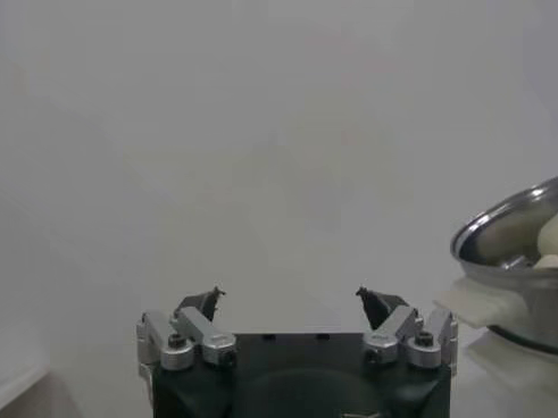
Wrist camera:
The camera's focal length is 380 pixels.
A string stretched from point (x=344, y=119) to point (x=91, y=149) would measure 0.431 m.
Relative to the camera, point (x=344, y=119) sits at a depth of 0.628 m.
The Euclidean distance from point (x=358, y=318) to point (x=167, y=82) measures 0.523 m.
